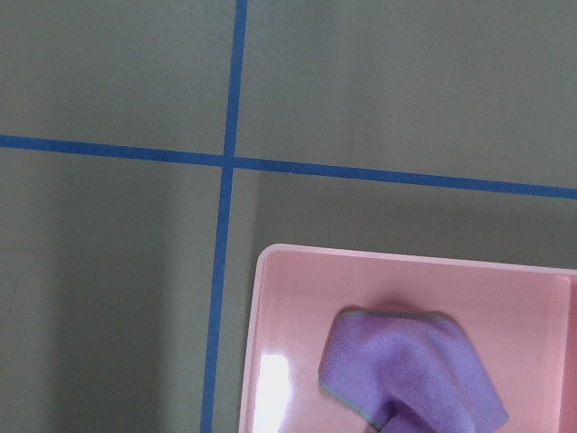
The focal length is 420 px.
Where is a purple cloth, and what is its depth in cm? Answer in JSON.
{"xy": [407, 370], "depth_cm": 33.7}
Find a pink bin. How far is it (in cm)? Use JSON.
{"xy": [516, 311], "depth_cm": 40.1}
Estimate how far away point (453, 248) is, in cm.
39.8
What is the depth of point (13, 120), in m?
0.356
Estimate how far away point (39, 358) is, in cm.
35.7
